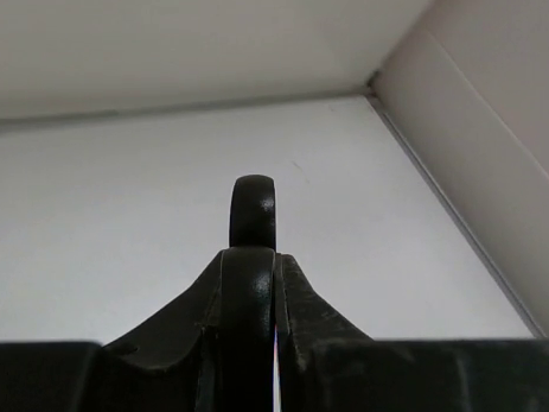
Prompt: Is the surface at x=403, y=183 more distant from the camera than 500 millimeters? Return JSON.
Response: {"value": true}

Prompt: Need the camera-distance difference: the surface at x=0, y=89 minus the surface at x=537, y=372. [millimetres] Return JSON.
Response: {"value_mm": 469}

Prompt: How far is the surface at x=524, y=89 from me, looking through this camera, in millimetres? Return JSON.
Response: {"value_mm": 746}

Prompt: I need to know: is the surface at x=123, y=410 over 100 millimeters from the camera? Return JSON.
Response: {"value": false}

